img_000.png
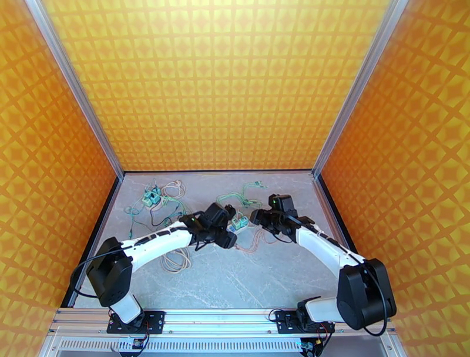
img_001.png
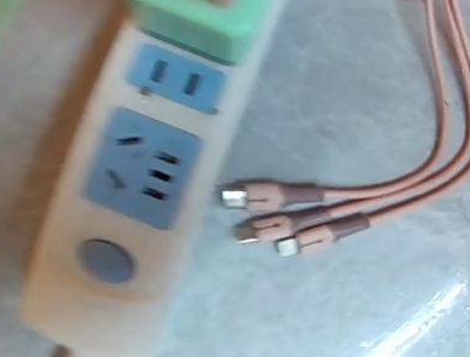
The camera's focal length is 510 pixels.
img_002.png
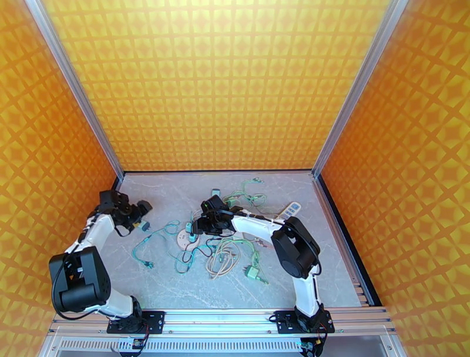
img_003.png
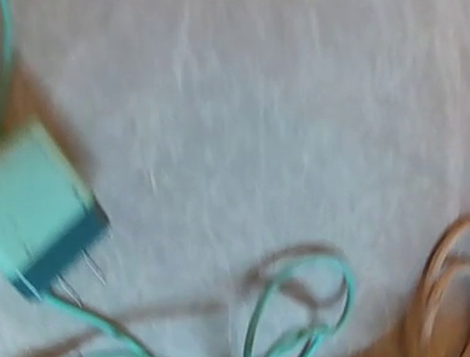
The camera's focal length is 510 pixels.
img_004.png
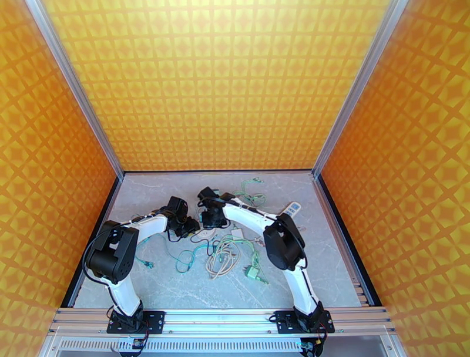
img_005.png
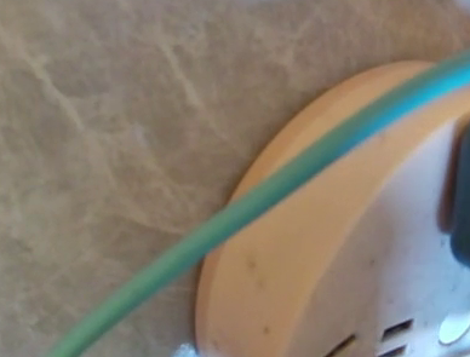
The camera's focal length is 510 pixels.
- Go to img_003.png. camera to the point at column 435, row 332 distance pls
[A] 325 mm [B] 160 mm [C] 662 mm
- [A]
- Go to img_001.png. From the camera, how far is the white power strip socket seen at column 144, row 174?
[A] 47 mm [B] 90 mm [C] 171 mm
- [C]
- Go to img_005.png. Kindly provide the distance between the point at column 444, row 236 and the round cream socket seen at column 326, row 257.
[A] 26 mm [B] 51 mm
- [A]
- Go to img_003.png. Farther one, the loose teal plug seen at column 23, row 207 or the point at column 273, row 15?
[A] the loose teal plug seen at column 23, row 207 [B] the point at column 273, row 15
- [B]
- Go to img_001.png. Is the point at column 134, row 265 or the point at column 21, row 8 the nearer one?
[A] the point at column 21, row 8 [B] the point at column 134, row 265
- [B]
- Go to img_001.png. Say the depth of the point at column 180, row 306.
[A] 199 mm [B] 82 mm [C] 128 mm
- [A]
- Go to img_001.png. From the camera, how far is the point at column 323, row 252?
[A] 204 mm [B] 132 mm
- [A]
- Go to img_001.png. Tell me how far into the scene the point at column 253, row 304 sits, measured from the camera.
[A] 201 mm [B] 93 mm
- [A]
